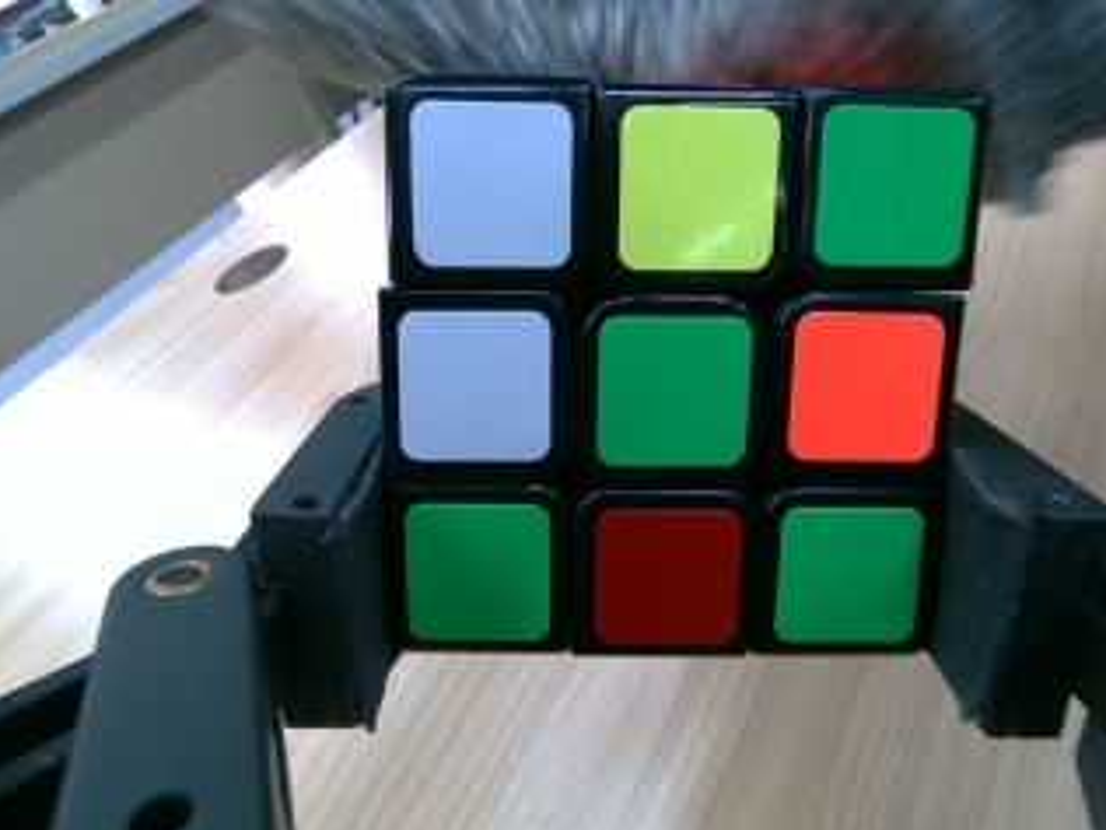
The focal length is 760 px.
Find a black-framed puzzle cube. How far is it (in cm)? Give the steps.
Pixel: (684, 253)
Edge pixels: (384, 360), (951, 380)
Size in pixels = √((951 − 384)² + (380 − 360)²) = 567 px
True size ≈ 6.1 cm
Distance = focal length × true size ÷ size in pixels = 760 × 6.1 ÷ 567 = 8.2 cm
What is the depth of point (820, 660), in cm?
17.3
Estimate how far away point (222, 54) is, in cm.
156.5
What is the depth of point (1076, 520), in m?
0.069
